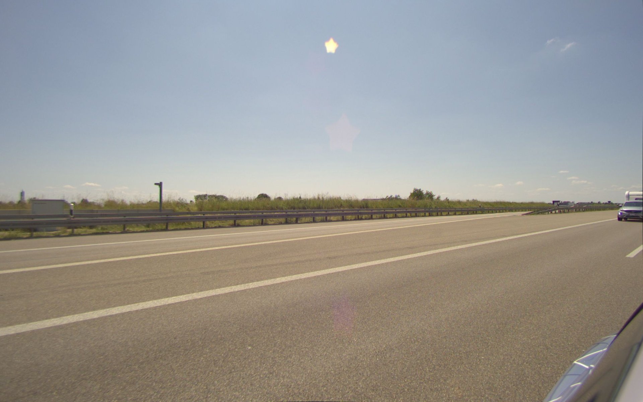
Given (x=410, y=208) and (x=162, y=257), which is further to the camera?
(x=410, y=208)

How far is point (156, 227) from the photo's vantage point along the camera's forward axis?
17.0 m

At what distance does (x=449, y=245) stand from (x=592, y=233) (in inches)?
352

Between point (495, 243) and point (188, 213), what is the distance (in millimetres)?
14671

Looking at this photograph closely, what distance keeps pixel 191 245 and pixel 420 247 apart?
6956 mm

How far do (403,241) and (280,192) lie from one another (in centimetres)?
1664

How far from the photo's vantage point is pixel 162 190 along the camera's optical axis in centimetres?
2084

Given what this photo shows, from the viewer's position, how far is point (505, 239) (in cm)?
1228

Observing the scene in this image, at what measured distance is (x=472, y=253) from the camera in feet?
29.2

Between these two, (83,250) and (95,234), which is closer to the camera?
(83,250)

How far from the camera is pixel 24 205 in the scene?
55.0ft

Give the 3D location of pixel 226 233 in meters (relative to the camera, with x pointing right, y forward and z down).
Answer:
(-3.90, 14.32, 1.51)

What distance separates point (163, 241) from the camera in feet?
37.1

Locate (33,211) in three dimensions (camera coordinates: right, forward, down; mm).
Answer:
(-13464, 15812, 678)

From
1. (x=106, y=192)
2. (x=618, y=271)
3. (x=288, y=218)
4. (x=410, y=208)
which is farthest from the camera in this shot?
(x=410, y=208)

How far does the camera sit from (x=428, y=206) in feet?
121

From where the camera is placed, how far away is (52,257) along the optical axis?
26.1ft

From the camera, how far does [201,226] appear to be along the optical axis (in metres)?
18.6

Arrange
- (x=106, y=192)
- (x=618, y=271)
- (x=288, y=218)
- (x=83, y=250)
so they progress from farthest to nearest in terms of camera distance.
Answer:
(x=288, y=218) → (x=106, y=192) → (x=83, y=250) → (x=618, y=271)

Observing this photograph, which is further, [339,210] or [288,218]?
[339,210]

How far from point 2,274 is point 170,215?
36.3ft

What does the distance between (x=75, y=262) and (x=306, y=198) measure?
21947 mm

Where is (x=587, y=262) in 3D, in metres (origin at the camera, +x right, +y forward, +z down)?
(6.45, 7.93, 1.49)
